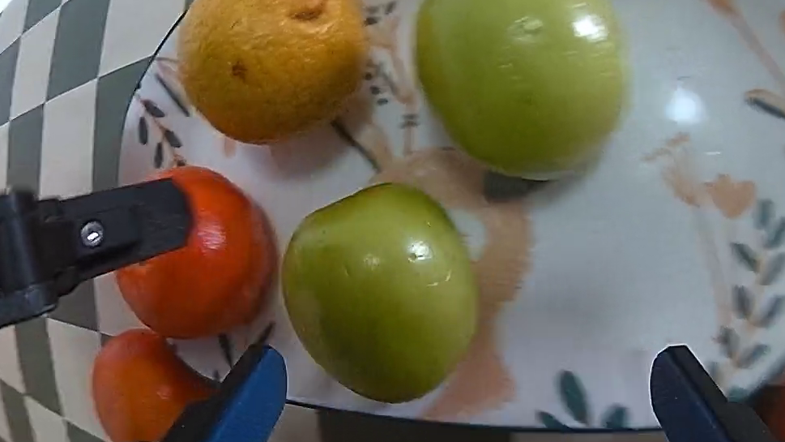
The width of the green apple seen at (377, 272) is 4.8 cm.
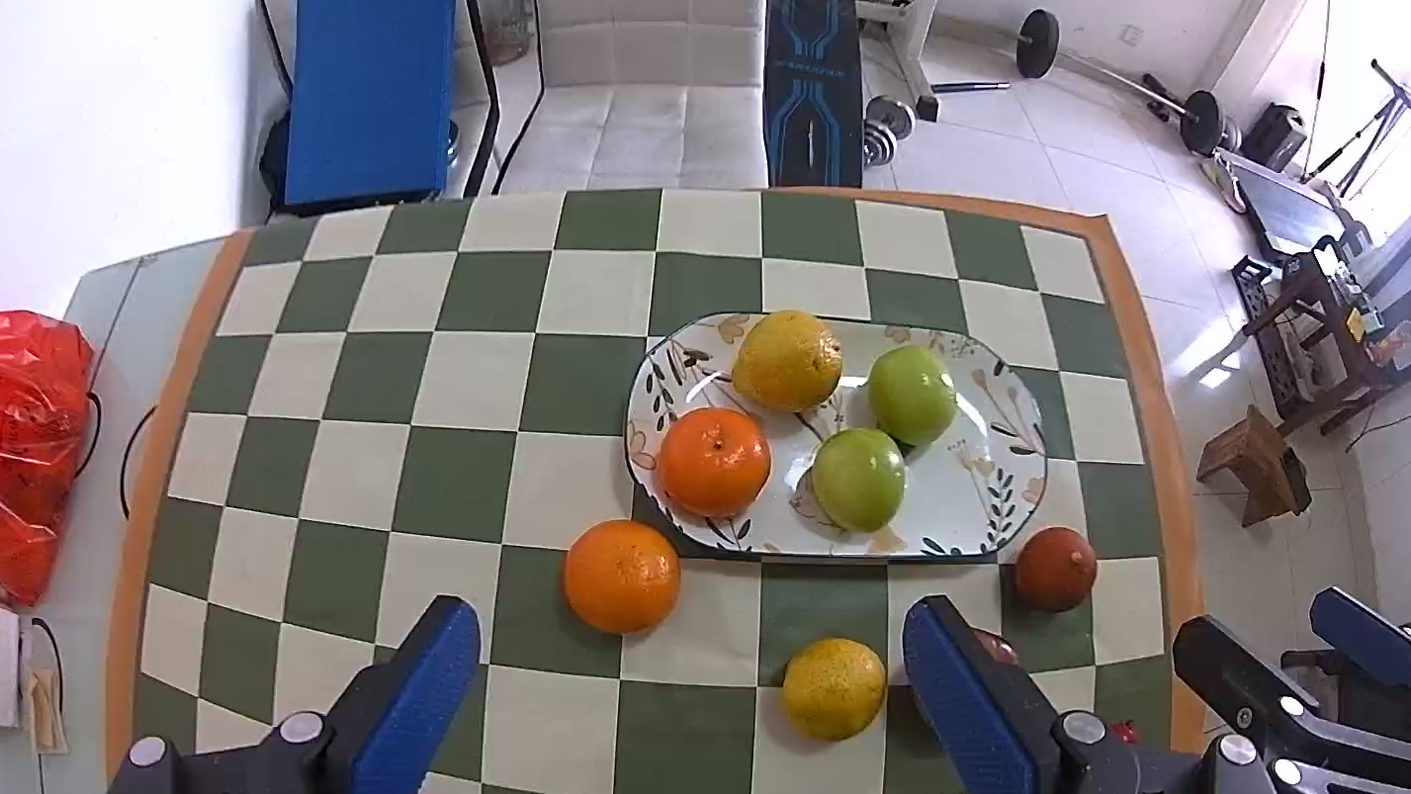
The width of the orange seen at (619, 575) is 6.1 cm.
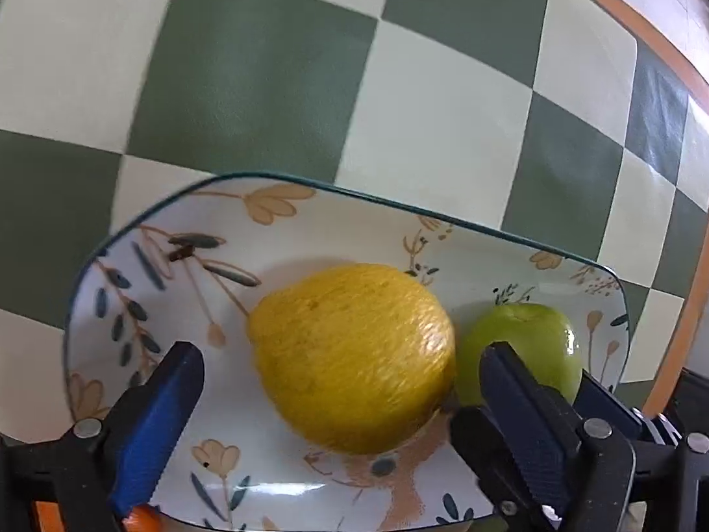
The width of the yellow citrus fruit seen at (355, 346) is 5.9 cm.
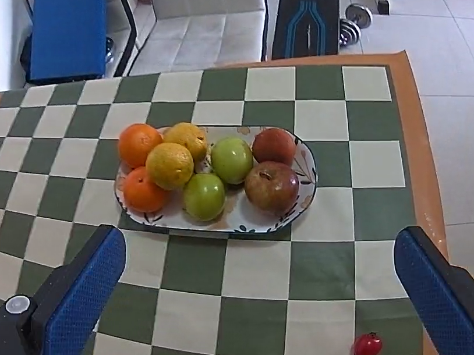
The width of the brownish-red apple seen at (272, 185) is 6.1 cm.
